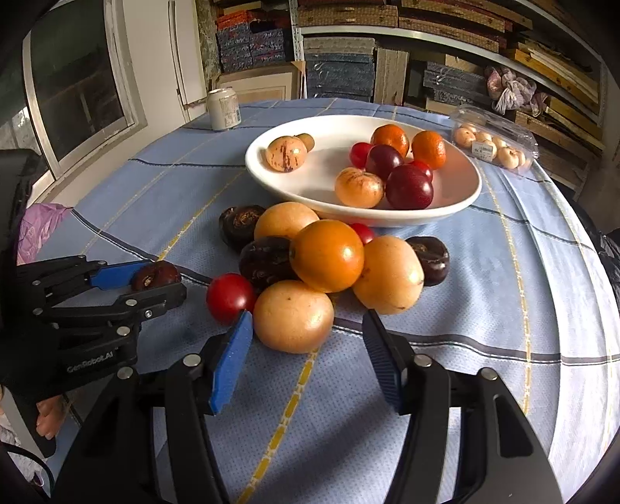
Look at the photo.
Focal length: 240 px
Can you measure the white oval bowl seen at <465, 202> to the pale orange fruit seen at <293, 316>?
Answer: 0.155 m
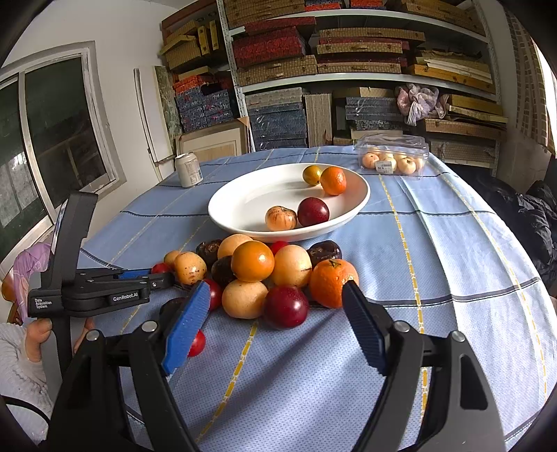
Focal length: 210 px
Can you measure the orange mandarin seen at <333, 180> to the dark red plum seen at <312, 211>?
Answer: 0.100 m
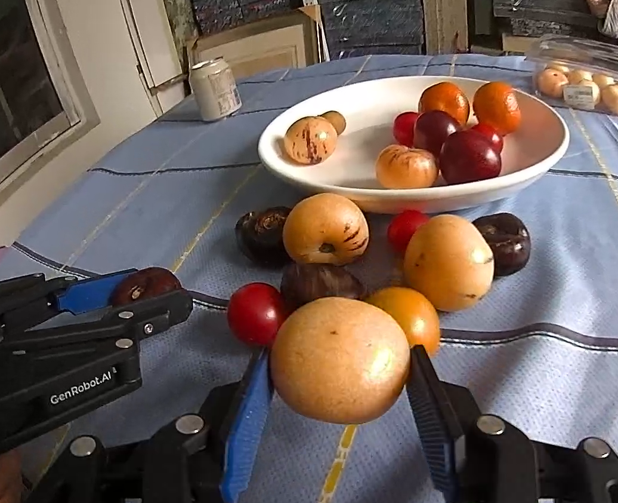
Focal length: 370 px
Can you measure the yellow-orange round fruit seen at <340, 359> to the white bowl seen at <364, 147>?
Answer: 0.249 m
